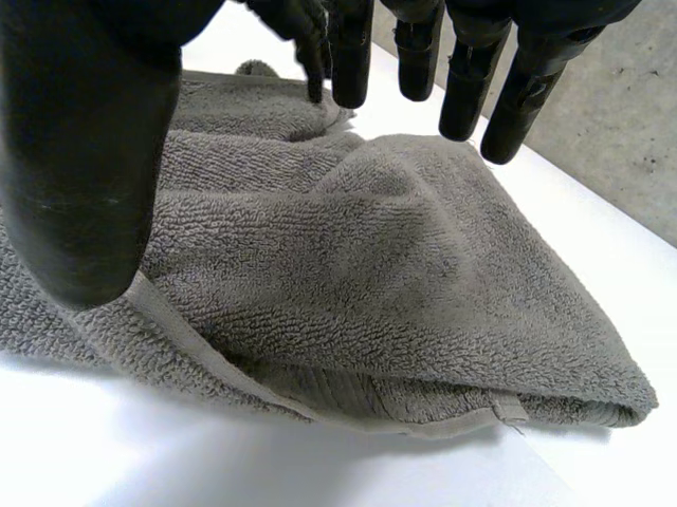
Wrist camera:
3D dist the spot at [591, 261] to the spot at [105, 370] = 52.6 cm
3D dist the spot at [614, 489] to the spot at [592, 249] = 29.6 cm
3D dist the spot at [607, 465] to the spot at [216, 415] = 31.1 cm
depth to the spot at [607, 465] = 33.3 cm
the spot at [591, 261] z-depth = 50.6 cm
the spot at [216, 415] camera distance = 28.0 cm
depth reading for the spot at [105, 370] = 28.4 cm
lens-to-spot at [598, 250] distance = 52.5 cm
